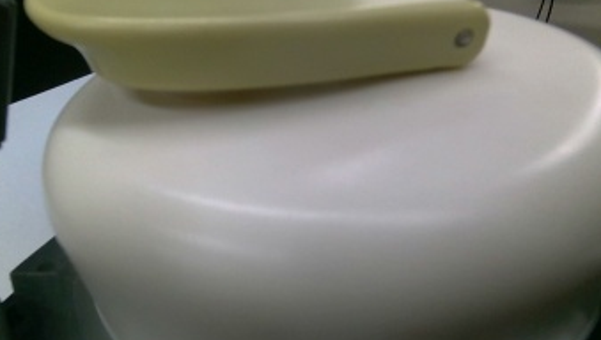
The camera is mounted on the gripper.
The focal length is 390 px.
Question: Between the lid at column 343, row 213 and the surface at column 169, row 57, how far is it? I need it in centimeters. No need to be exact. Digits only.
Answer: 4

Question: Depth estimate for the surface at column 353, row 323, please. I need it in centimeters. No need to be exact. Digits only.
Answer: 5

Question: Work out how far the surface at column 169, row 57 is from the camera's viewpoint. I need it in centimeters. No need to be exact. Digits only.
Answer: 6

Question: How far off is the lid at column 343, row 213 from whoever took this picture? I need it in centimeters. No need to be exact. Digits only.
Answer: 5

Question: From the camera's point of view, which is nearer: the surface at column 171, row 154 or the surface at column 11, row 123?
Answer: surface at column 171, row 154

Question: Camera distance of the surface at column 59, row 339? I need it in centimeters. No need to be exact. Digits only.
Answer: 7

